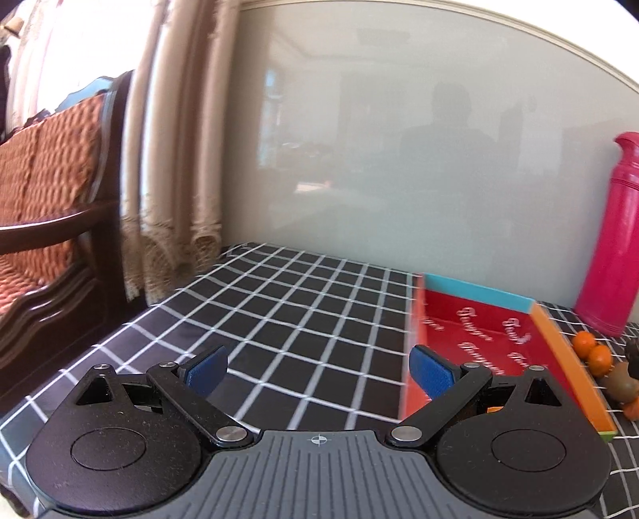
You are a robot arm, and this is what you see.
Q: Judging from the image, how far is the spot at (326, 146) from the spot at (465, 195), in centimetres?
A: 27.5 cm
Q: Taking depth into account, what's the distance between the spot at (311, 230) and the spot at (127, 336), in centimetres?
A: 41.4 cm
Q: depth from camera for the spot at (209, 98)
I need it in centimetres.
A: 46.2 cm
